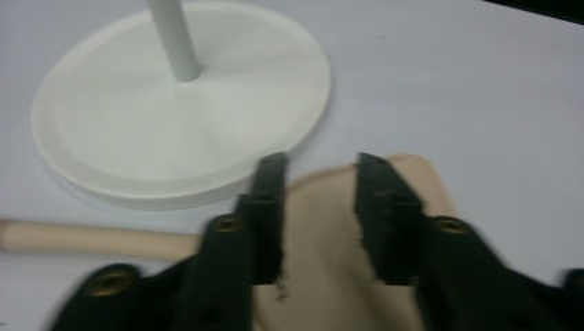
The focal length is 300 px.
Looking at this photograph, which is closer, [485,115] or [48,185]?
[48,185]

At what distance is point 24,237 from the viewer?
0.529 feet

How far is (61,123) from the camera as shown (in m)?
0.200

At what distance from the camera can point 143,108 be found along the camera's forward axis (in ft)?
0.678

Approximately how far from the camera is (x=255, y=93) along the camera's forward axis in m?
0.214

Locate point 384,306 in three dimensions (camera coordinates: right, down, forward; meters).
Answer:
(0.040, 0.060, 0.126)

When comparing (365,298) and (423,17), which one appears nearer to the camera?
(365,298)

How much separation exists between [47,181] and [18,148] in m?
0.041

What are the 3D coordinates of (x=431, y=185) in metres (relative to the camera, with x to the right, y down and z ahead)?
(0.083, 0.012, 0.177)

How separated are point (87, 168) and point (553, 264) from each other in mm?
263

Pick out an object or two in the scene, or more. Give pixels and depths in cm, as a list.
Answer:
- blade (324, 207): 16.7 cm

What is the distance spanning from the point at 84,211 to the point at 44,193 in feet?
0.103

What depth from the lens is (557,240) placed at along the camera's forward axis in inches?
6.31

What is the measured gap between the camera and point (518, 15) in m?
0.285

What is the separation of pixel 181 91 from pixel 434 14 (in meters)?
0.249

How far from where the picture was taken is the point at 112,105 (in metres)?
0.209

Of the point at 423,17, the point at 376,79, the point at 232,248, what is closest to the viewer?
the point at 232,248

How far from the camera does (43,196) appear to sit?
0.178 meters
